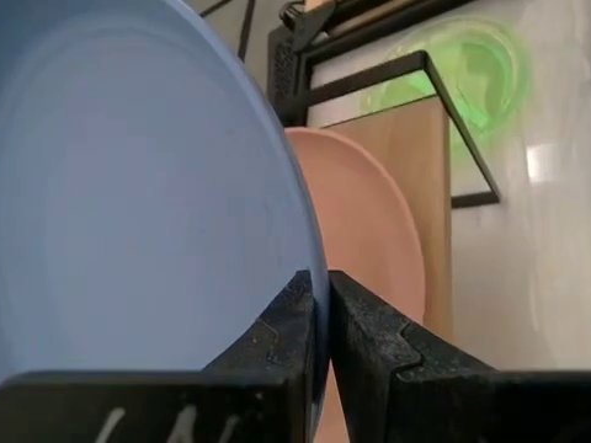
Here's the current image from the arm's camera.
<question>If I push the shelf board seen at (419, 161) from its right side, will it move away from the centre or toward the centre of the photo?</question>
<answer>toward the centre</answer>
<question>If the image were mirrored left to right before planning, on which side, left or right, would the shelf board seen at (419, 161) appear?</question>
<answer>left</answer>
